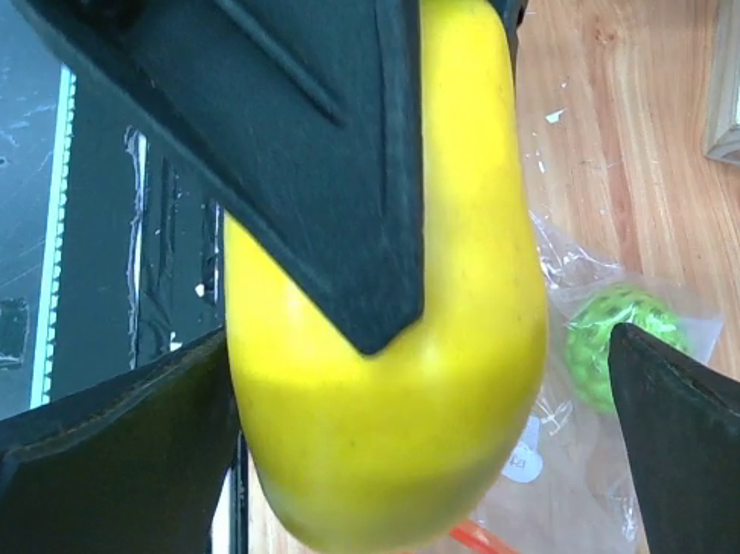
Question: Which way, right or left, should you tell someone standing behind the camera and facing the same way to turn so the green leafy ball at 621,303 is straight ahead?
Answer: right

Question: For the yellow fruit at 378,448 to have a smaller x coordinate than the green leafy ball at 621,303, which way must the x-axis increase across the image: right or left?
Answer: right

